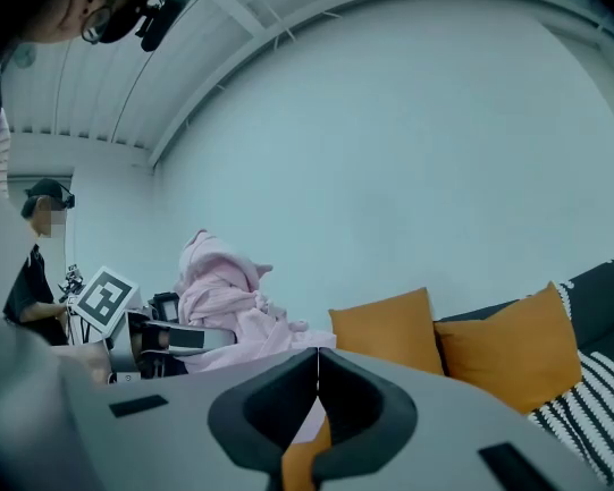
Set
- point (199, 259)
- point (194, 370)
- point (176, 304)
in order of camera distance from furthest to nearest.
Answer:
point (176, 304), point (199, 259), point (194, 370)

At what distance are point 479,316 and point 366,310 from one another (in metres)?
0.429

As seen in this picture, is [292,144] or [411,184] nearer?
[411,184]

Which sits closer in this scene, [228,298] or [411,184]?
[228,298]

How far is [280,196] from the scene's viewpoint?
2.863 ft

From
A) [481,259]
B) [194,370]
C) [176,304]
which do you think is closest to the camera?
[194,370]

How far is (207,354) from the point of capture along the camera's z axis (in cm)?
15.4

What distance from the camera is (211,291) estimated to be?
19.7 cm

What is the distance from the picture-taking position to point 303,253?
2.584ft

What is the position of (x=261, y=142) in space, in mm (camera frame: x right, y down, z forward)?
(-284, -634, 977)

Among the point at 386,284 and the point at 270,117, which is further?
the point at 270,117

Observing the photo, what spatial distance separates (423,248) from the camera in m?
0.559

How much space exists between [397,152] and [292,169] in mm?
506

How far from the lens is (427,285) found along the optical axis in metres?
0.542

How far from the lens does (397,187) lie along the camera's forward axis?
0.619 metres

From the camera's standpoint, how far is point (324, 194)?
30.11 inches

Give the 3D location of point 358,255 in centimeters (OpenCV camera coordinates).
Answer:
(20.7, 4.0, 67.5)

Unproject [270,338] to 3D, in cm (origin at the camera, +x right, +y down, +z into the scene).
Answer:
(-4.5, 11.0, 18.6)

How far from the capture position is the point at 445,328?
0.405 metres

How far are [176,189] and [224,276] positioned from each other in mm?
1751

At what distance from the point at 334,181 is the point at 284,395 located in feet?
2.559

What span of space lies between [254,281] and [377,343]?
45.6 centimetres

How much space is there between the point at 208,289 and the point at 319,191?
26.73 inches
